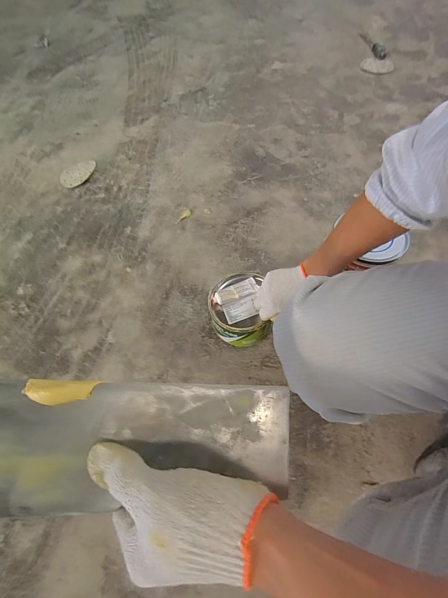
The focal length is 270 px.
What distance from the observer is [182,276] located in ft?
2.484

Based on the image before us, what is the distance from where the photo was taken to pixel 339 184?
888mm

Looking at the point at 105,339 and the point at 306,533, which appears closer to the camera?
the point at 306,533

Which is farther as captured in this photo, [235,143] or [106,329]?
[235,143]

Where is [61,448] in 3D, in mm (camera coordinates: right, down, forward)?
(-128, 118, 210)

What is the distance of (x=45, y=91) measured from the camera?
1.294 meters

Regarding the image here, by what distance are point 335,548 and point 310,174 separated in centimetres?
97.0

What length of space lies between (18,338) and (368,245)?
833 mm

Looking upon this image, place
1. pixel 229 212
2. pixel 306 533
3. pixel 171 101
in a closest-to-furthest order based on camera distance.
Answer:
1. pixel 306 533
2. pixel 229 212
3. pixel 171 101

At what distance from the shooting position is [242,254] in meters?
0.778

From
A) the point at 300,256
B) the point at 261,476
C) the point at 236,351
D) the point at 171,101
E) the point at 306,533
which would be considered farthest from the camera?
the point at 171,101

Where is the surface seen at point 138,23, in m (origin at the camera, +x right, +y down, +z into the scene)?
(-0.512, -1.653, 1.607)

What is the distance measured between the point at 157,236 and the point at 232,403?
0.695m

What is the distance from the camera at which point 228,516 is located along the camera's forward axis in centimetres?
17.2

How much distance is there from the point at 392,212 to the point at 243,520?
36.9 centimetres

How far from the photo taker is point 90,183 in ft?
3.133

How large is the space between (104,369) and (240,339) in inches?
13.27

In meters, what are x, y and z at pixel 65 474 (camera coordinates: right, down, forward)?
(-0.124, 0.136, 0.208)

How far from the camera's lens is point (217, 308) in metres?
0.623

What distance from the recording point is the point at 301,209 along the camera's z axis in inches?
33.51

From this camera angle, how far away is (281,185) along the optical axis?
90.6cm

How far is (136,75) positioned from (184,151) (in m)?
0.686

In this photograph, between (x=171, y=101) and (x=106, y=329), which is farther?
(x=171, y=101)
